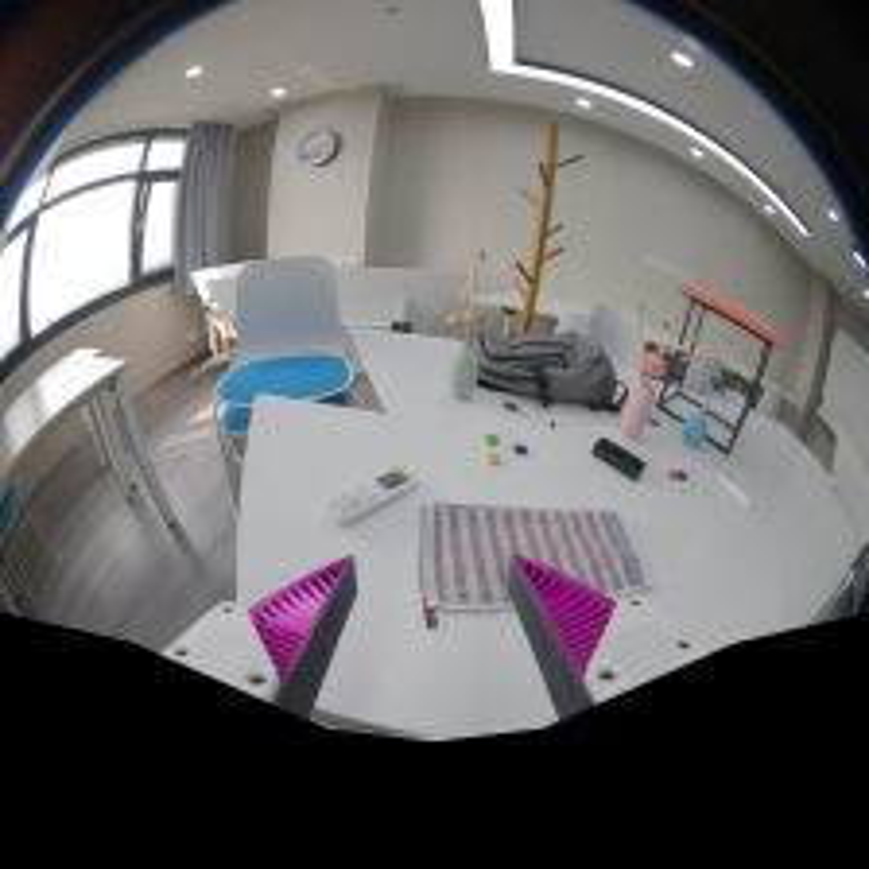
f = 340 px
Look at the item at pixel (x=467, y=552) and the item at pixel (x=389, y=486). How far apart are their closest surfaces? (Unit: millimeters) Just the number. 42
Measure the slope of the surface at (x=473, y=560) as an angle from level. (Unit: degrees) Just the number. 2
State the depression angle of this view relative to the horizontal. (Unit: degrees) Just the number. 33
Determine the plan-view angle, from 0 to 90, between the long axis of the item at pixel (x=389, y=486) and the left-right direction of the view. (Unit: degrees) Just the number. 50
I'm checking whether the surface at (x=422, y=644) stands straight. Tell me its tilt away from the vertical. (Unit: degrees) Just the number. 90
